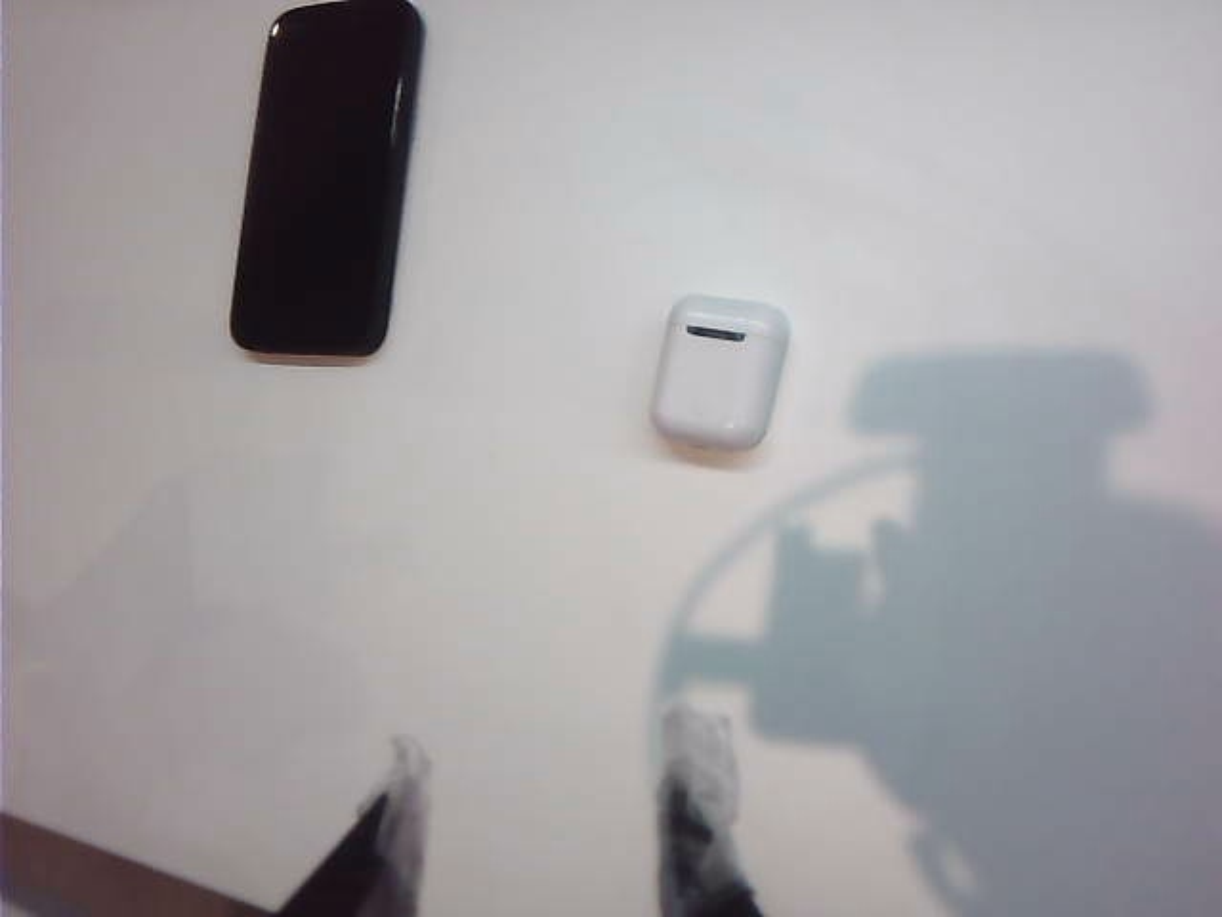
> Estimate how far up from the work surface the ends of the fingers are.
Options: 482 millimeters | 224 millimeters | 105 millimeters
224 millimeters
